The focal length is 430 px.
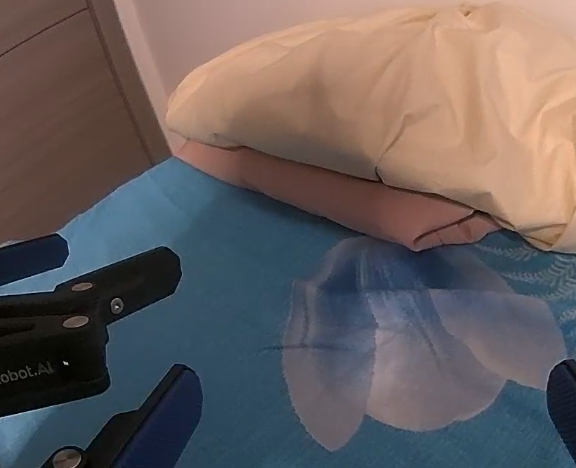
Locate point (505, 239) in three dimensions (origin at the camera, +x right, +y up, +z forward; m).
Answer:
(0.112, -0.002, 0.204)

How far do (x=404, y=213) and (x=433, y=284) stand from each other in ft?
0.13

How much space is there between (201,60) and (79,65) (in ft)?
1.70

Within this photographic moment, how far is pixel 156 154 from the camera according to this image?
138.0 centimetres

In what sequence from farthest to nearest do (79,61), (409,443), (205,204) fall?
1. (79,61)
2. (205,204)
3. (409,443)

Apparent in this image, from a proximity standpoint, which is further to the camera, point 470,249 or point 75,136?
point 75,136

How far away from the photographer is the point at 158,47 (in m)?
1.11

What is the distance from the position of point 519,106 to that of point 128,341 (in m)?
0.25

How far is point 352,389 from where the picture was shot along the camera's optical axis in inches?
6.73

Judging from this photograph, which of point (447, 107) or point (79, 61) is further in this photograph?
point (79, 61)

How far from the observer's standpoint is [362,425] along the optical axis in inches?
6.13

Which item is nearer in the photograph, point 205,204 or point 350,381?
point 350,381

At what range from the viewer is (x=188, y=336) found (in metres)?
0.22

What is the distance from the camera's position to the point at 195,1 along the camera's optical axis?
783 millimetres

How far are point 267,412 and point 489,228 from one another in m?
0.14

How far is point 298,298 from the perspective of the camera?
22.4 centimetres

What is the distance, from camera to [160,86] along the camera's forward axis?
4.103ft

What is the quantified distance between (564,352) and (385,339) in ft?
0.26

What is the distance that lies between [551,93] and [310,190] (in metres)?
0.15

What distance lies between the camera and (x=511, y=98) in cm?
18.2

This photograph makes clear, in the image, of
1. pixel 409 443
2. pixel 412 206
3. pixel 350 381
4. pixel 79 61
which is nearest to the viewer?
pixel 409 443

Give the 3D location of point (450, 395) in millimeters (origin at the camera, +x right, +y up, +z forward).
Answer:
(62, -64, 152)

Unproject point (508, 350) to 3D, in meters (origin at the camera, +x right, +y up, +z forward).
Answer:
(0.090, -0.049, 0.157)
